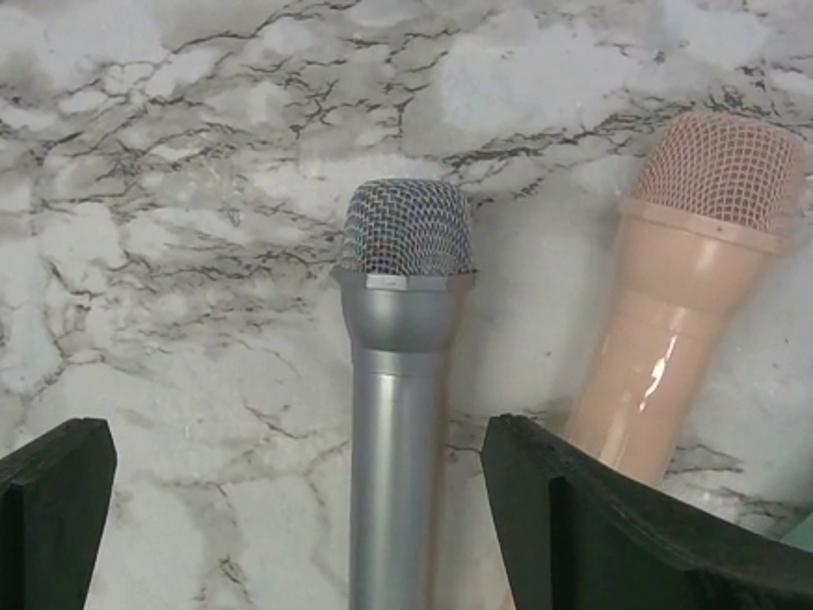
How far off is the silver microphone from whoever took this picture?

9.0 in.

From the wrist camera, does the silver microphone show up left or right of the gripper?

Right.

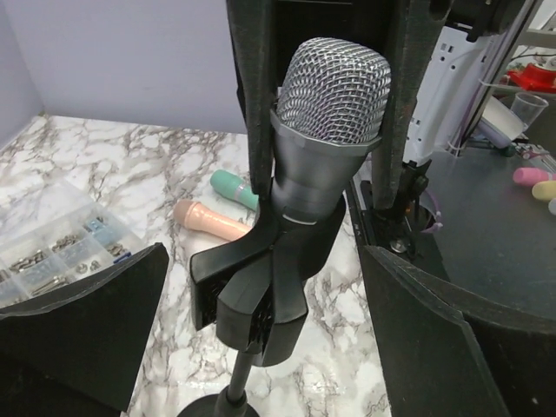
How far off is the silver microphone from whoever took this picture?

5.1 in.

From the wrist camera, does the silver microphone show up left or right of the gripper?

Right.

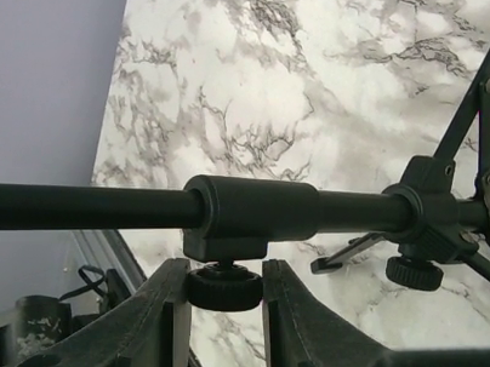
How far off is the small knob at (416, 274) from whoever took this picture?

7.3 in.

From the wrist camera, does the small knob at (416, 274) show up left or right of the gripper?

Right.

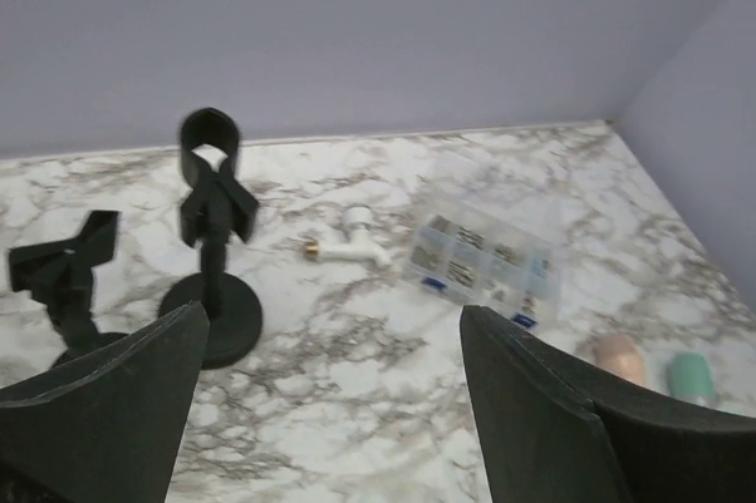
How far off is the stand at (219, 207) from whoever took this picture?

13.0 in.

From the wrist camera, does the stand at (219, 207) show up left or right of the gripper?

Left.

